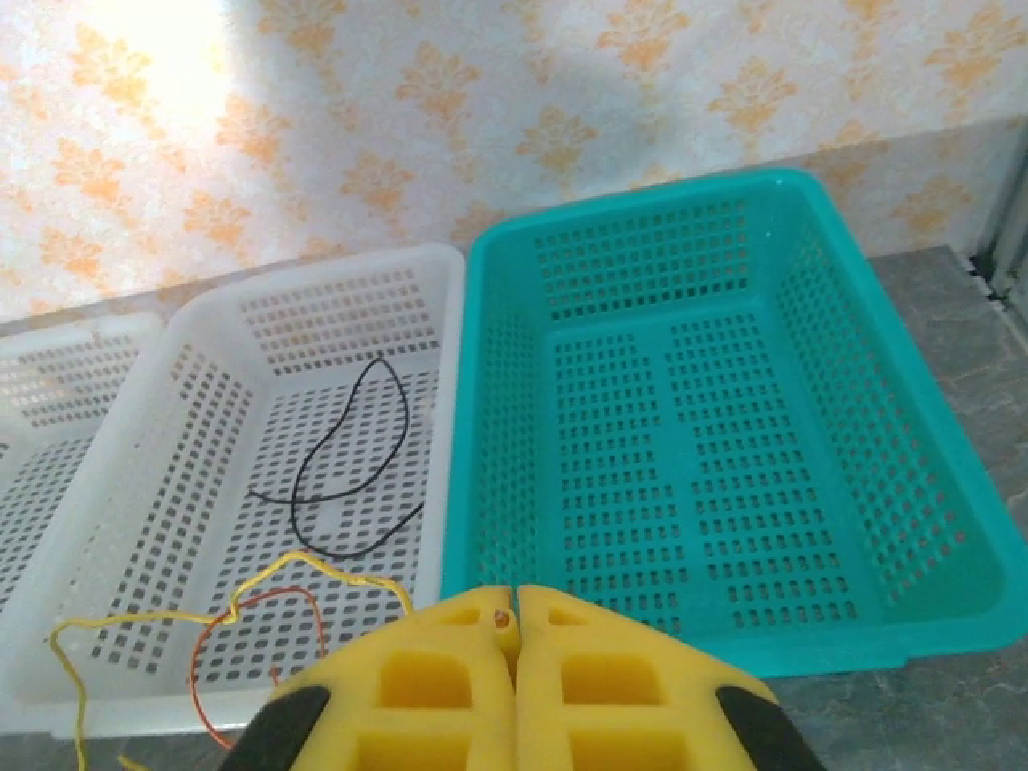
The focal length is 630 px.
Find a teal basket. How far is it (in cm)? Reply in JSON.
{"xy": [712, 445], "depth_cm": 44.8}
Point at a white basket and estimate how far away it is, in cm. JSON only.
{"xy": [251, 370], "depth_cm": 57.2}
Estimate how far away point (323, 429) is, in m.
0.543
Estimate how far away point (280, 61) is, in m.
0.422
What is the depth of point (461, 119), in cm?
45.3
